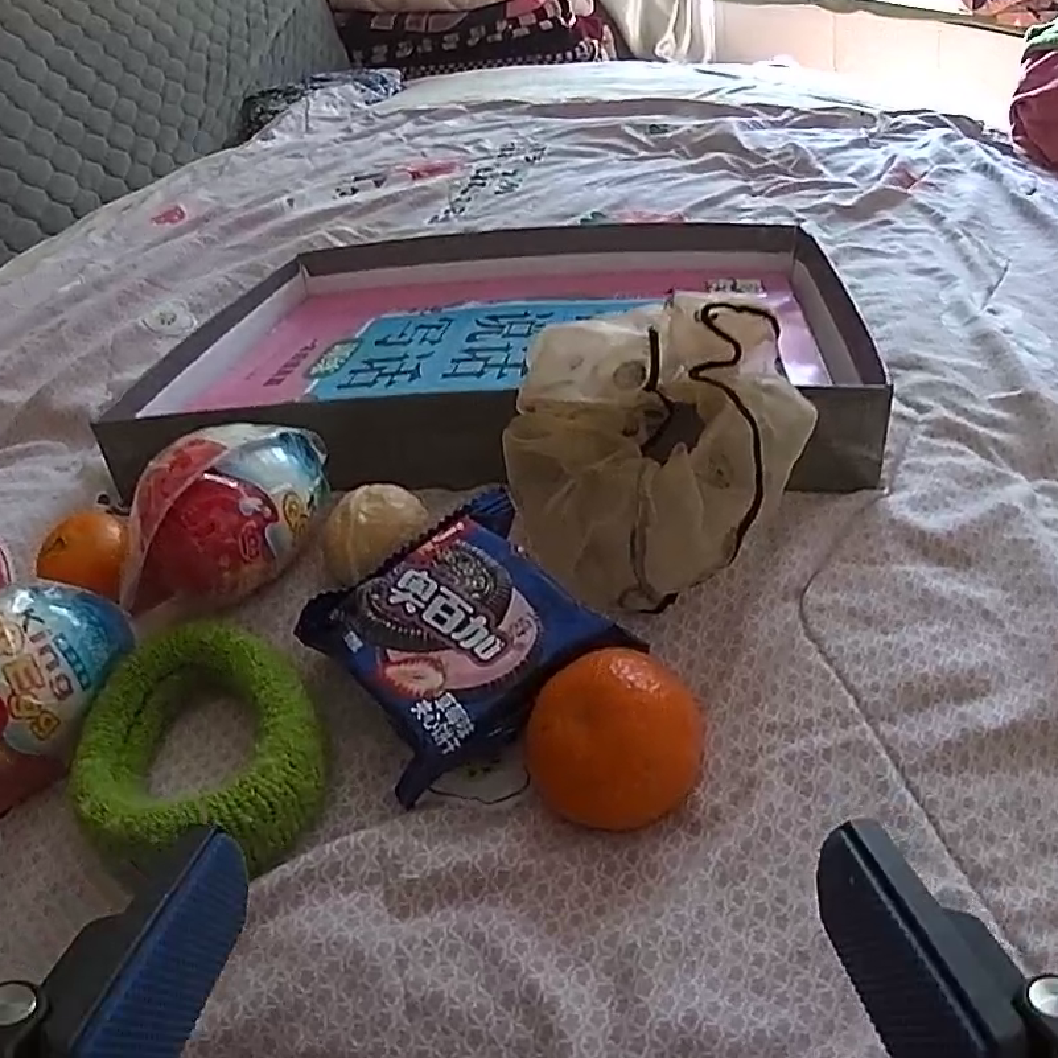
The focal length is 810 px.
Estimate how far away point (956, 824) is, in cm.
16.0
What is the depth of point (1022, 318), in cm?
37.5
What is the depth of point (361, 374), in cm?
35.6
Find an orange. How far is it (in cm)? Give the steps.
Location: (614, 733)
Opposite edges: (614, 647), (614, 831)
Size in pixels = 831 − 647 = 184 px
Physical size ≈ 4.0 cm
Depth = focal length × physical size / size in pixels = 810 × 4.0 / 184 = 17.6 cm
